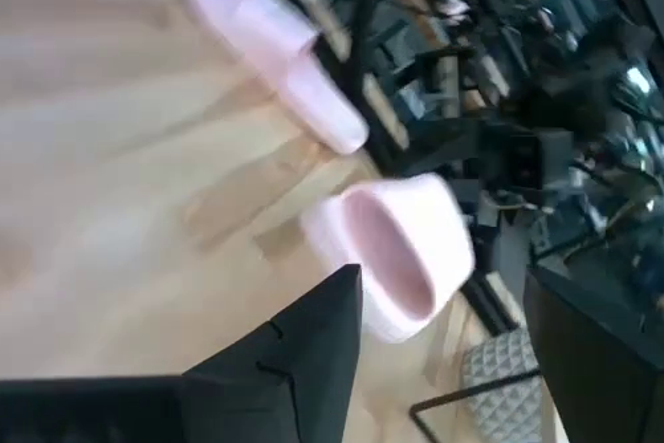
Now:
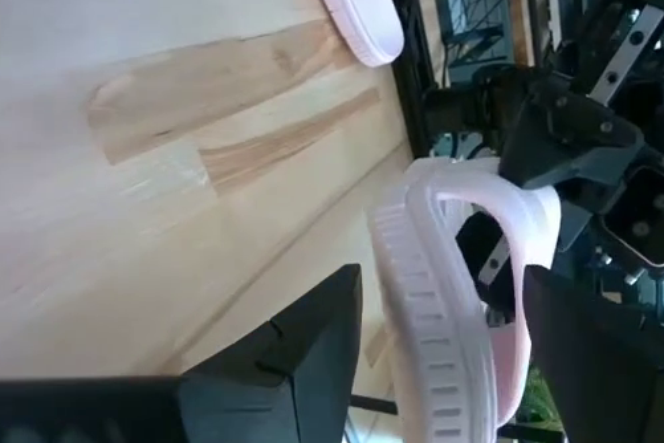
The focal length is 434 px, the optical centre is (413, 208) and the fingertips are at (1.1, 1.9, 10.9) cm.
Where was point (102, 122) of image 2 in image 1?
[194, 232]
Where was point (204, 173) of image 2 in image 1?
[260, 251]
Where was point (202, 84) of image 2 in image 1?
[241, 194]
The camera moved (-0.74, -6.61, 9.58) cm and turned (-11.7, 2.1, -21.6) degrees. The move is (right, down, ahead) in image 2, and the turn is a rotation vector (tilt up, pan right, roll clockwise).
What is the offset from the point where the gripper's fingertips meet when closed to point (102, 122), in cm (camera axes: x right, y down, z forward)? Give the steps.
Match in image 1: (194, 232)
Lens distortion: small
Corrected for the turn = (194, 232) rotated by (11.7, -2.1, 21.6) degrees = (191, 54)
Shift in x = 191 - 102 = 89 px
Pixels from centre = 191 - 413 = -222 px
Depth = (focal length * move right - pixels from centre * move ahead) / shift = (434 * (-0.74) - (-222) * 9.58) / 89 = (-321.16 - (-2126.76)) / 89 = 1805.6 / 89 = 20.3 cm
Right of the camera ~ -14.7 cm
Down from the camera ~ -4.1 cm
Offset = (right, down, depth) - fingertips = (-14.7, -4.1, 20.3) - (1.1, 1.9, 10.9) = (-15.8, -6.0, 9.4) cm
Between the fingers? no
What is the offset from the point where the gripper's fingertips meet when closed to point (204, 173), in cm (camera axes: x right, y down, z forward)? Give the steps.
Match in image 1: (260, 251)
Lens distortion: small
Corrected for the turn = (260, 251) rotated by (11.7, -2.1, 21.6) degrees = (251, 100)
Shift in y = 100 - 173 = -73 px
Pixels from centre = 100 - 208 = -108 px
Depth = (focal length * move down - pixels from centre * move ahead) / shift = (434 * (-6.61) - (-108) * 9.58) / (-73) = (-2868.74 - (-1034.64)) / (-73) = -1834.1 / (-73) = 25.1 cm
Right of the camera = (x - centre x) * depth / focal length = (204 - 413) * 25.1 / 434 = -12.1 cm
Down from the camera = (y - centre y) * depth / focal length = (173 - 208) * 25.1 / 434 = -2.0 cm
Offset = (right, down, depth) - fingertips = (-12.1, -2.0, 25.1) - (1.1, 1.9, 10.9) = (-13.2, -3.9, 14.2) cm
Between the fingers? no
